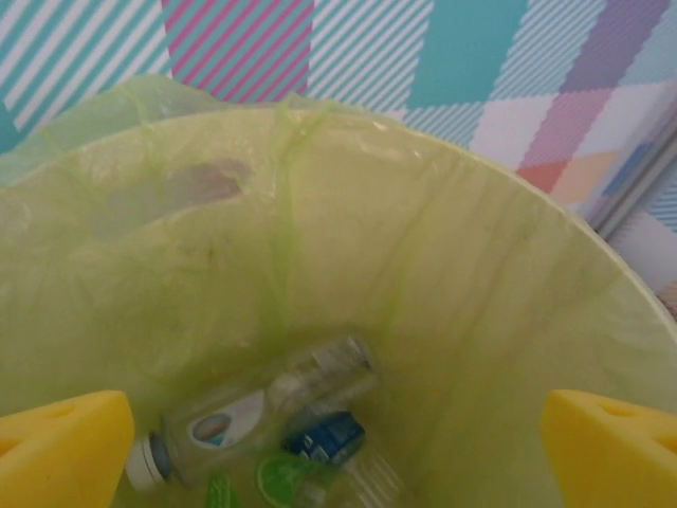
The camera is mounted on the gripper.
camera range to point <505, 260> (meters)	0.22
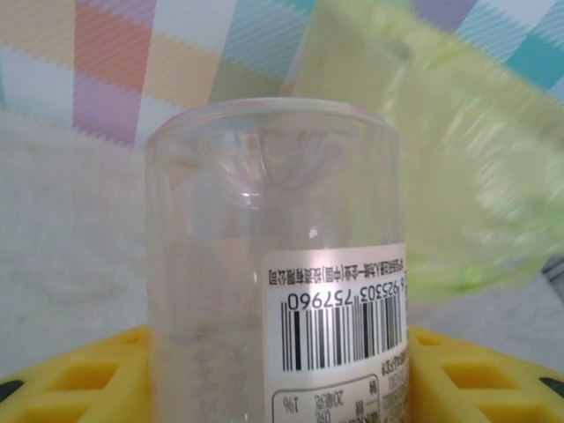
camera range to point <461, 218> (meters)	0.19
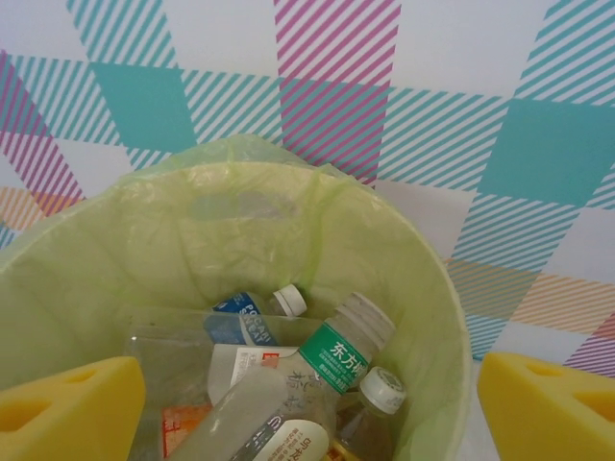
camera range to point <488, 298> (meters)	0.42
